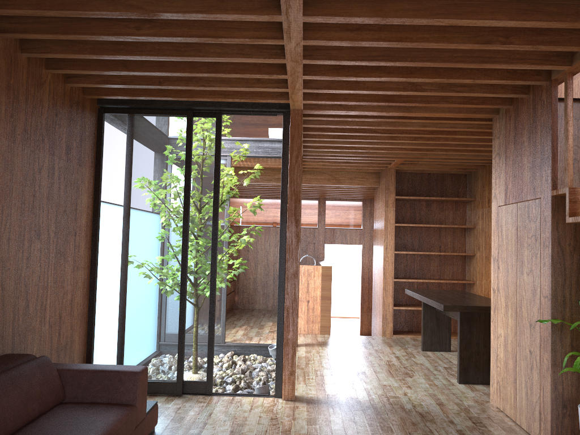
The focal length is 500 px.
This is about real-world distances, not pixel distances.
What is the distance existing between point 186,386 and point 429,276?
4.29 meters

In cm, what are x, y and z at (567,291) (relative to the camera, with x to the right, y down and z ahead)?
(166, 44, 309)

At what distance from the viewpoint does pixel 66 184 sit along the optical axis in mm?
3561

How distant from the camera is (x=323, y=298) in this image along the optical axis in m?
6.87

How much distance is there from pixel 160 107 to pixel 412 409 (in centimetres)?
308

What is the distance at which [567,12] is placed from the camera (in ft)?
7.77

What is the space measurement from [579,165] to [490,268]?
2.45 metres

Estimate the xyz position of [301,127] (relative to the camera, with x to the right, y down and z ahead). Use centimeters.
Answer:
(2, -75, 402)

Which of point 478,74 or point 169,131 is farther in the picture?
point 169,131

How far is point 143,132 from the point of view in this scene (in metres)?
4.06

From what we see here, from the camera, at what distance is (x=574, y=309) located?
3084 millimetres

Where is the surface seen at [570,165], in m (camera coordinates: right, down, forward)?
(1.63, -0.33, 3.00)

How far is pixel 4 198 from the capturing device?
9.29 ft

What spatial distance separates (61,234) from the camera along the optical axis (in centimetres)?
351

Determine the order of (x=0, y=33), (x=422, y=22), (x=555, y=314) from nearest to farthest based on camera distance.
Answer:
(x=422, y=22) < (x=0, y=33) < (x=555, y=314)

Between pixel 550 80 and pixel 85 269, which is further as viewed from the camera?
pixel 85 269

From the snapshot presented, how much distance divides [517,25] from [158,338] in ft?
10.7

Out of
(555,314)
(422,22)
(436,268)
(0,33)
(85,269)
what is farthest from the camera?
(436,268)

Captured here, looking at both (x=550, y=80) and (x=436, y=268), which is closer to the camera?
(x=550, y=80)

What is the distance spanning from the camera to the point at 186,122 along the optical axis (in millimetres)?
4063

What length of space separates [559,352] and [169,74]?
300cm

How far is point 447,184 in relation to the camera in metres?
7.30

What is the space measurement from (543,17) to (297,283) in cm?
245
